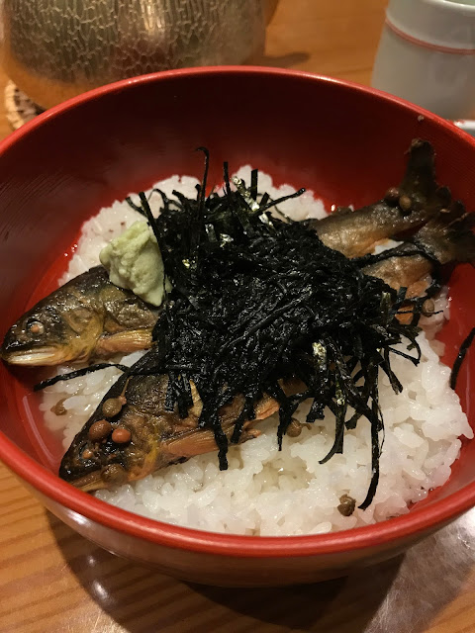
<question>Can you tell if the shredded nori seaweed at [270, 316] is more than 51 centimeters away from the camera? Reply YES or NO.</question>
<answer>NO</answer>
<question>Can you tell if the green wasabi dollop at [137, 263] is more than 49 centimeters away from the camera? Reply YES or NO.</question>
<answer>NO</answer>
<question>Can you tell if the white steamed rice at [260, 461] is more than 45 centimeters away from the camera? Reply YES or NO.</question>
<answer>NO</answer>
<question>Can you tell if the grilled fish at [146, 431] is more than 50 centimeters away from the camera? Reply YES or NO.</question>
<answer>NO</answer>
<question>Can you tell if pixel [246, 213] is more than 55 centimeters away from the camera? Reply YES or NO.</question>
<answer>NO</answer>
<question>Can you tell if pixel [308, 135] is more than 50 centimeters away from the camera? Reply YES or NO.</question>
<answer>NO</answer>
